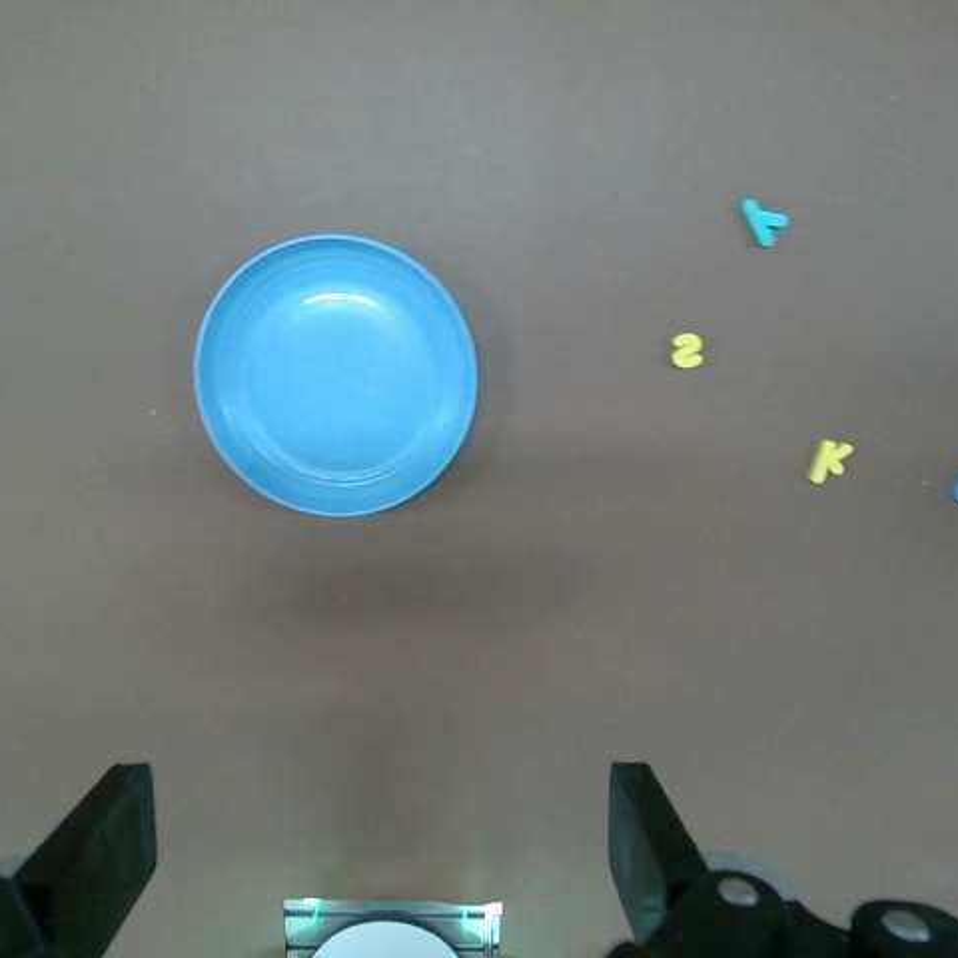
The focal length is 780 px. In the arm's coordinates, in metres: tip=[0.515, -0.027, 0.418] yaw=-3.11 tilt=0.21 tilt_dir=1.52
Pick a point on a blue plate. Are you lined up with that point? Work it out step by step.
Blue plate: pixel (338, 376)
Going straight down, the gripper lands at: (426, 408)
Gap right in the picture ≈ -0.063 m
Gap up in the picture ≈ 0.025 m
Picture right, in the arm's axes = (cos(yaw), sin(yaw)) = (cos(-3.11), sin(-3.11)) = (-1.000, -0.032)
Picture up, in the arm's axes = (-sin(yaw), cos(yaw)) = (0.032, -1.000)
Move = gap right × picture right + gap up × picture up = -0.063 × (-1.000, -0.032) + 0.025 × (0.032, -1.000) = (0.064, -0.023) m
Goal = tip + move = (0.515, -0.027) + (0.064, -0.023) = (0.579, -0.050) m
Distance to move = √(0.064² + (-0.023)²) = 0.068 m
Lined up (within 0.02 m)? 0.068 ≥ 0.02, so no
